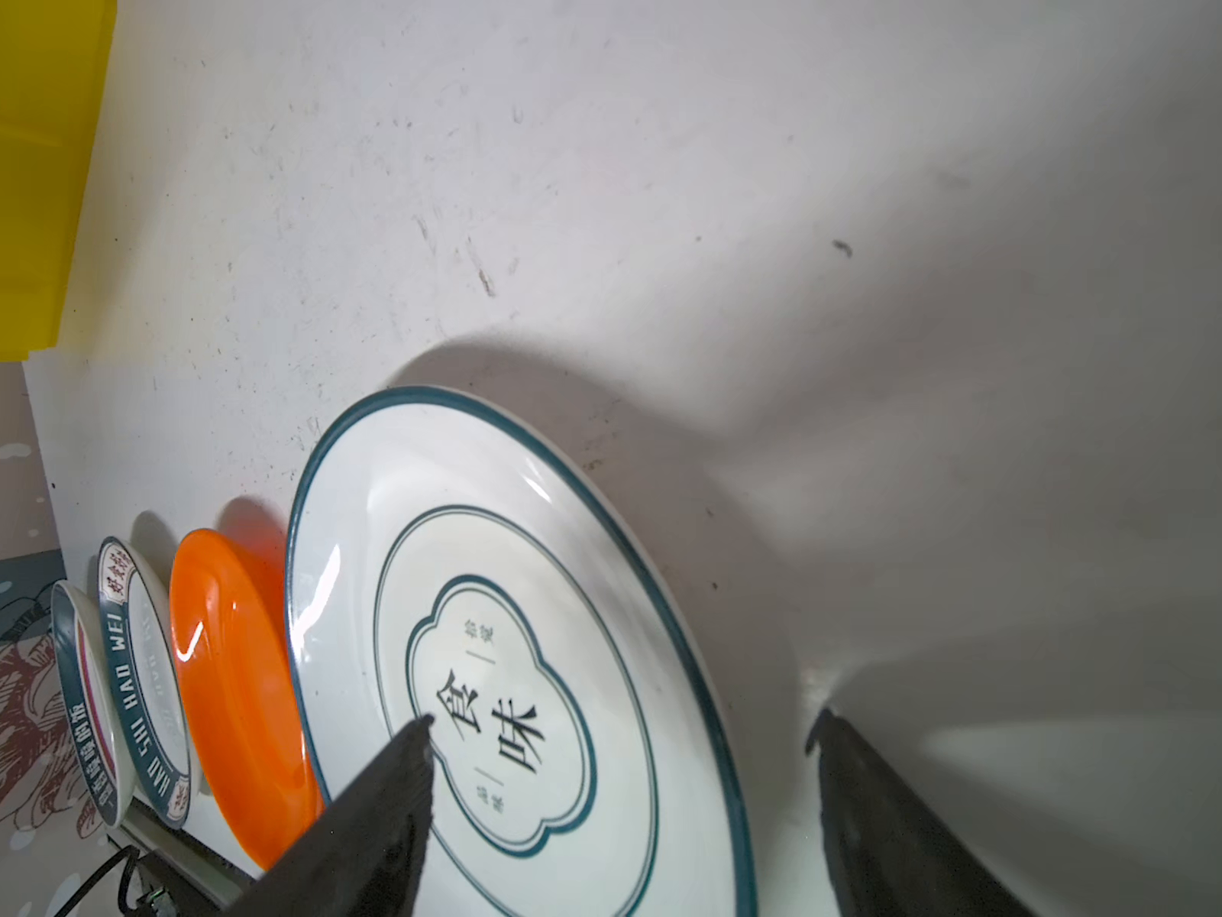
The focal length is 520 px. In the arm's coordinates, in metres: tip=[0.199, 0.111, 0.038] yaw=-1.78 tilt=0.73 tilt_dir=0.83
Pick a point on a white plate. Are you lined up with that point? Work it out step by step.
White plate: at (480, 603)
Spot straight below the gripper: (671, 700)
Gap right in the picture ≈ -0.065 m
Gap up in the picture ≈ 0.004 m
Picture right, in the arm's axes = (cos(yaw), sin(yaw)) = (cos(-1.78), sin(-1.78)) = (-0.208, -0.978)
Picture up, in the arm's axes = (-sin(yaw), cos(yaw)) = (0.978, -0.208)
Move = gap right · picture right + gap up · picture up = -0.065 · (-0.208, -0.978) + 0.004 · (0.978, -0.208) = (0.017, 0.063) m
Target = tip + move = (0.199, 0.111) + (0.017, 0.063) = (0.216, 0.174) m
Distance to move = √(0.017² + 0.063²) = 0.065 m
Lined up (within 0.02 m)? 0.065 ≥ 0.02, so no
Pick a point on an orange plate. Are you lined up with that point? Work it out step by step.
Orange plate: at (230, 644)
Spot straight below the gripper: (671, 700)
Gap right in the picture ≈ -0.257 m
Gap up in the picture ≈ -0.061 m (measured in the arm's xy plane; from this camera angle, the point appears above the landing spot)
Picture right, in the arm's axes = (cos(yaw), sin(yaw)) = (cos(-1.78), sin(-1.78)) = (-0.208, -0.978)
Picture up, in the arm's axes = (-sin(yaw), cos(yaw)) = (0.978, -0.208)
Move = gap right · picture right + gap up · picture up = -0.257 · (-0.208, -0.978) + (-0.061) · (0.978, -0.208) = (-0.006, 0.264) m
Target = tip + move = (0.199, 0.111) + (-0.006, 0.264) = (0.193, 0.375) m
Distance to move = √((-0.006)² + 0.264²) = 0.264 m
Lined up (within 0.02 m)? 0.264 ≥ 0.02, so no
